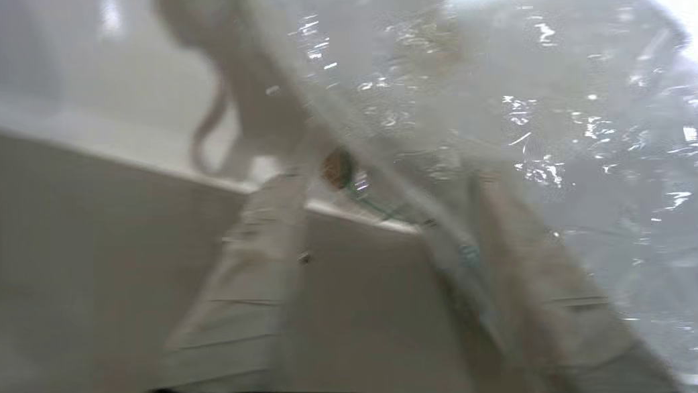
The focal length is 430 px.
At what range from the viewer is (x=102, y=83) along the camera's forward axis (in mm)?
219

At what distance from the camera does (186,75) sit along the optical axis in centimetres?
21.3

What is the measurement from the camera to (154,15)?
19.6 cm

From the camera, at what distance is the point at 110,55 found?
210 mm

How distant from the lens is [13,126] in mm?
237

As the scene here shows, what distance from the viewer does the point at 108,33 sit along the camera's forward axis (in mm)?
203

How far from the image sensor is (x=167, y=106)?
0.224m

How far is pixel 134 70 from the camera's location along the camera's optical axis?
21.3 cm

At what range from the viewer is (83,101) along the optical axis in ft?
0.746

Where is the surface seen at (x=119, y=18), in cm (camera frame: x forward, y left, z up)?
(19.8, 10.4, 8.0)
